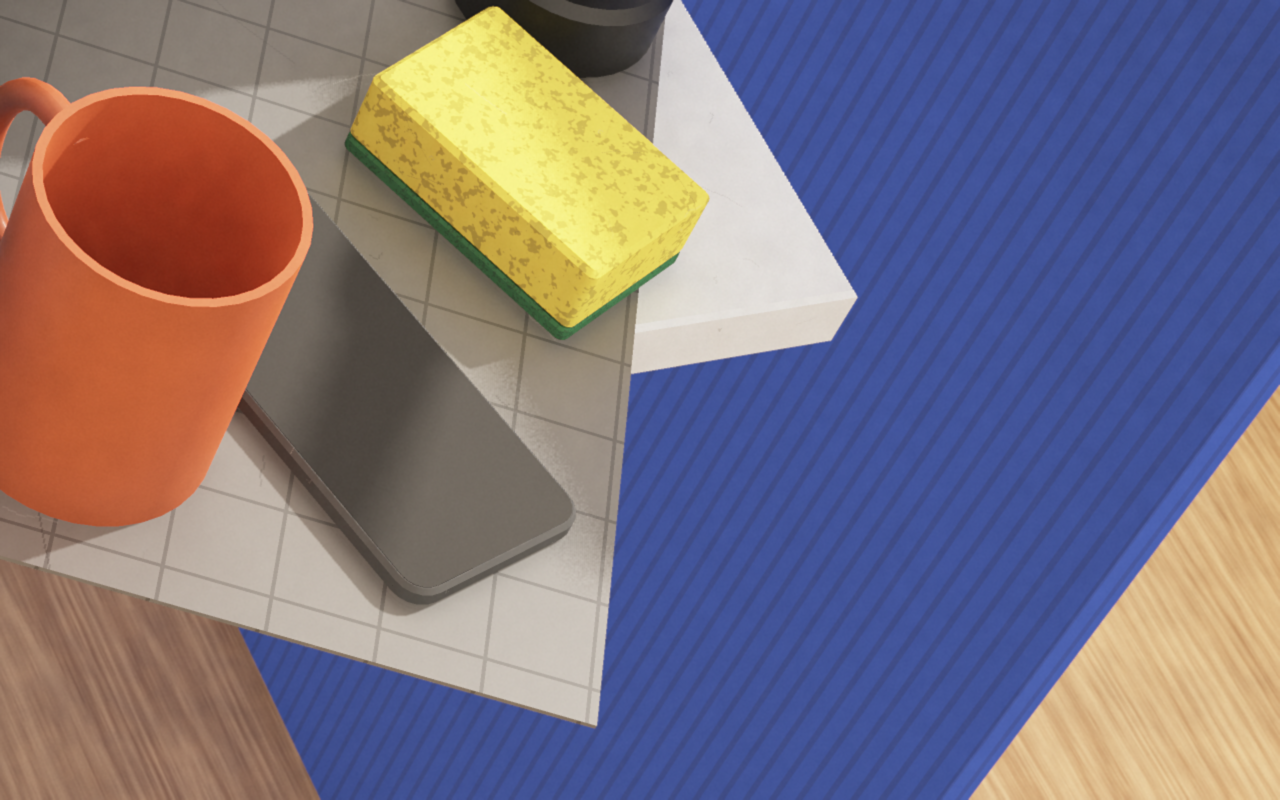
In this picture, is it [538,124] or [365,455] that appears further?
[538,124]

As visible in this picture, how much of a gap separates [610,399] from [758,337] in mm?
90

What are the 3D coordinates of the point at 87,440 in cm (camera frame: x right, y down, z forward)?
(-16.4, 1.2, 119.4)

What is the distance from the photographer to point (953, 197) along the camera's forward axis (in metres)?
1.742

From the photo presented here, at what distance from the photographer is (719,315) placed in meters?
1.383

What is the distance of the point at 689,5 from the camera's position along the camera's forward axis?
6.203ft

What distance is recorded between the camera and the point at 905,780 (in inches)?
72.22

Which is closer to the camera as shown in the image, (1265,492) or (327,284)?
(327,284)

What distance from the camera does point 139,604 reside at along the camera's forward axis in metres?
2.368

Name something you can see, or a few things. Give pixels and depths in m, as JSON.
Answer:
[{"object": "sponge", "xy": [526, 171], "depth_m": 1.338}]

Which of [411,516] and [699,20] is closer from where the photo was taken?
[411,516]

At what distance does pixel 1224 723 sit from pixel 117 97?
5.116ft

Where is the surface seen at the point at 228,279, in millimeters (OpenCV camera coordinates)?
(-127, -37, 1238)

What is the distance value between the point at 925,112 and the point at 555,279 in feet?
1.491

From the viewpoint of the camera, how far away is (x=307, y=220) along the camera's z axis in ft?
3.895

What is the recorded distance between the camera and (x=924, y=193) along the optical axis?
1.759 metres

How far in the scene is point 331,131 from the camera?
4.488 feet

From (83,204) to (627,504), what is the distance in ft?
2.615
